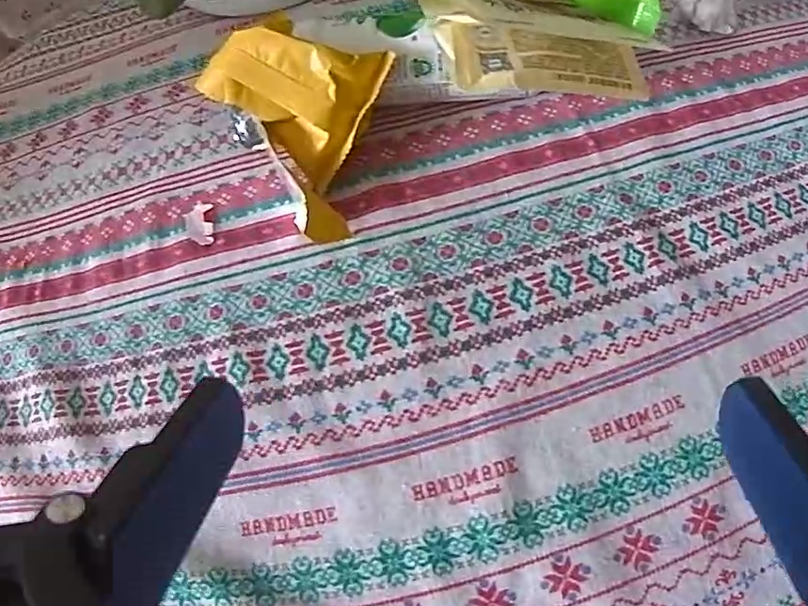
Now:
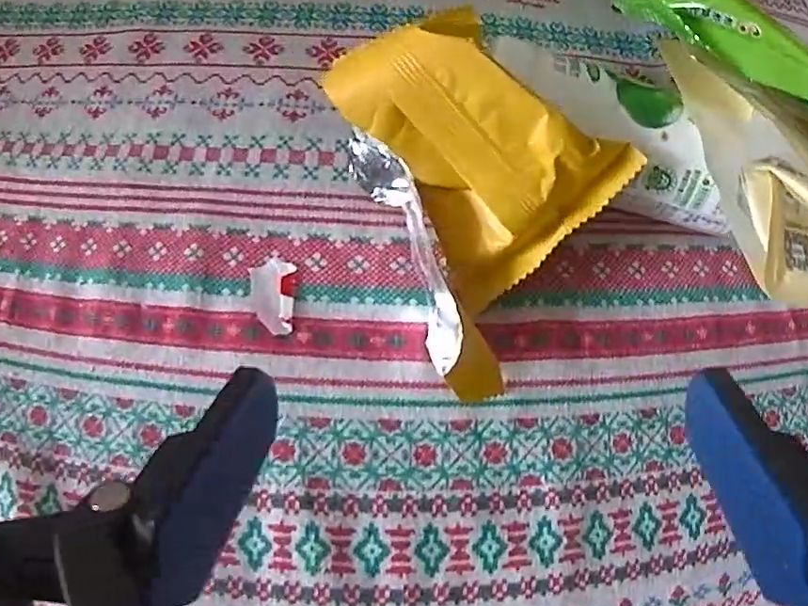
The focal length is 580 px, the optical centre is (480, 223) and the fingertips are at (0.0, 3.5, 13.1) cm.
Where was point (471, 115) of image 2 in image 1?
[274, 66]
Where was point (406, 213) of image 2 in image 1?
[268, 148]
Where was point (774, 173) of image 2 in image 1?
[454, 20]
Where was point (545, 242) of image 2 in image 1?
[351, 131]
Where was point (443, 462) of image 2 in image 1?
[317, 292]
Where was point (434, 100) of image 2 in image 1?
[251, 66]
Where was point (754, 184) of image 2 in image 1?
[441, 32]
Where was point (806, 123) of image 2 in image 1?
out of view
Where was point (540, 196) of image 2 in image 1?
[331, 100]
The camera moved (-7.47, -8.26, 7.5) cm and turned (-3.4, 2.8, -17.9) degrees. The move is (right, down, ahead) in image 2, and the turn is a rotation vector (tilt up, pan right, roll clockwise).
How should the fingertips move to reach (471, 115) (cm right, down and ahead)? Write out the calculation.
Same point in image 1: (274, 66)
Lens distortion: too large to triangulate
Depth ≈ 16.4 cm
Right of the camera = (x − centre x) × depth ÷ focal length = (471 − 480) × 16.4 ÷ 580 = -0.3 cm
Down from the camera = (y − centre y) × depth ÷ focal length = (115 − 223) × 16.4 ÷ 580 = -3.1 cm
Offset = (right, down, depth) − fingertips = (-0.3, -3.1, 16.4) − (0.0, 3.5, 13.1) = (-0.3, -6.6, 3.3) cm
Between the fingers? no
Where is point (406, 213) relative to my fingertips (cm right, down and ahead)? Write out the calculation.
Same point in image 1: (268, 148)
Lens distortion: small
Corrected for the turn = (268, 148) rotated by (3.4, -2.8, 17.9) degrees = (273, 43)
Shift in y = 43 − 213 = -170 px
Pixels from centre = 43 − 223 = -180 px
Depth = (focal length × move down − pixels from centre × move ahead) ÷ shift = (580 × (-8.26) − (-180) × 7.5) ÷ (-170) = (-4790.8 − (-1350)) ÷ (-170) = -3440.8 ÷ (-170) = 20.2 cm
Right of the camera = (x − centre x) × depth ÷ focal length = (406 − 480) × 20.2 ÷ 580 = -2.6 cm
Down from the camera = (y − centre y) × depth ÷ focal length = (213 − 223) × 20.2 ÷ 580 = -0.3 cm
Offset = (right, down, depth) − fingertips = (-2.6, -0.3, 20.2) − (0.0, 3.5, 13.1) = (-2.6, -3.8, 7.1) cm
Between the fingers? no
